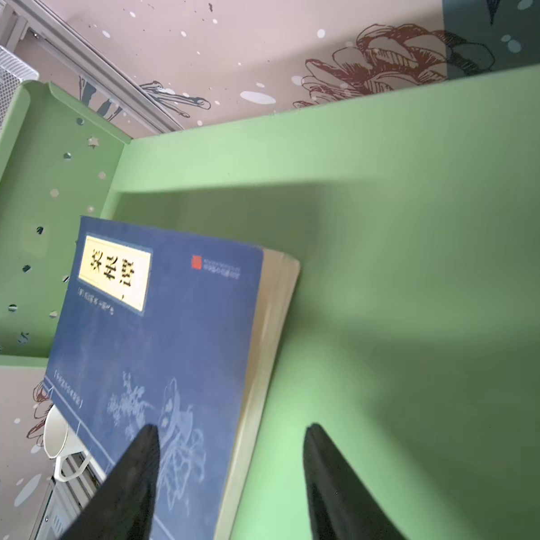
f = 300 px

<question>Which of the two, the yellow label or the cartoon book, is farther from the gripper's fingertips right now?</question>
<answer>yellow label</answer>
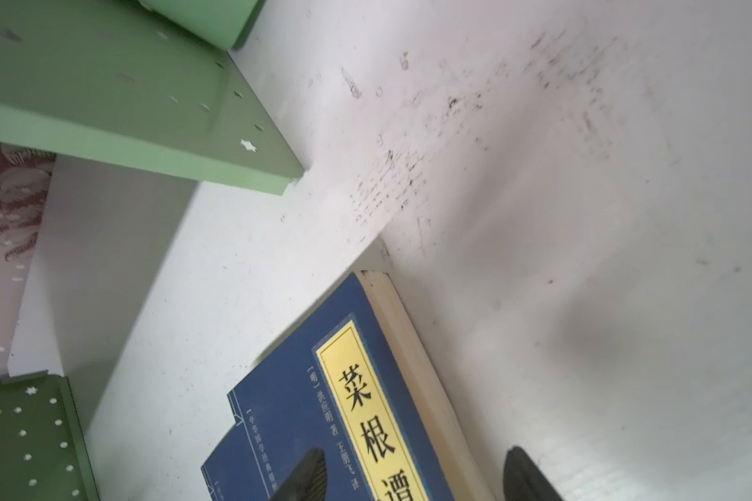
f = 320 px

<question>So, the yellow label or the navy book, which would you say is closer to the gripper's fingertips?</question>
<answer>yellow label</answer>
